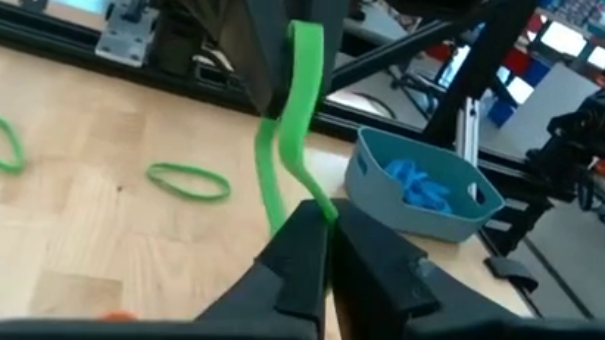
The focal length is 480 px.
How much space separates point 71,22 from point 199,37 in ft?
0.502

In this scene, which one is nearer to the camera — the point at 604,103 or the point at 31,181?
the point at 31,181

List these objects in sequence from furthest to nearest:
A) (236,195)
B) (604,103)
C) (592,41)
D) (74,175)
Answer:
(592,41) > (604,103) > (236,195) > (74,175)

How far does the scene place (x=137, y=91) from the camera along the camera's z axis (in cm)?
50.0

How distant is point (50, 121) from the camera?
39.9 cm

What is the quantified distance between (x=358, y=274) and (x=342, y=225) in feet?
0.047

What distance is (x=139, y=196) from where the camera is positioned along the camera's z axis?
0.370m

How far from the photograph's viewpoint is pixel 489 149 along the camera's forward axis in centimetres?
74.7

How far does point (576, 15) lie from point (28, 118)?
413.9 cm

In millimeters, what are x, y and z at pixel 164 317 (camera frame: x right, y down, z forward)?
(-85, 90, 291)

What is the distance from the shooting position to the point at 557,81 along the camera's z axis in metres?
3.543

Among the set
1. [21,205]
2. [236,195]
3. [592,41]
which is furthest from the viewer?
[592,41]

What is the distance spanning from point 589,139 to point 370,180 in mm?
429

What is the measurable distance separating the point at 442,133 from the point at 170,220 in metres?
0.404

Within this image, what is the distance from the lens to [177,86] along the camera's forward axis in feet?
1.729

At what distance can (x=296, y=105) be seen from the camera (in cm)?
10.7

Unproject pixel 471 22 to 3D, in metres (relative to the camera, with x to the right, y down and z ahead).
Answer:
(0.197, -0.172, 0.556)

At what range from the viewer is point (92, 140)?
0.402m

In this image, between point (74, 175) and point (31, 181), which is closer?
point (31, 181)

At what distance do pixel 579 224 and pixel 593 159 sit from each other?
105.59 inches

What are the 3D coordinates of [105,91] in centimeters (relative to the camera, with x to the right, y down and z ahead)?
(-20.2, -8.0, 47.4)

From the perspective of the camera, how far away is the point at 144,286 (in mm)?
303

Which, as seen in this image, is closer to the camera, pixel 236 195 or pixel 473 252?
pixel 236 195
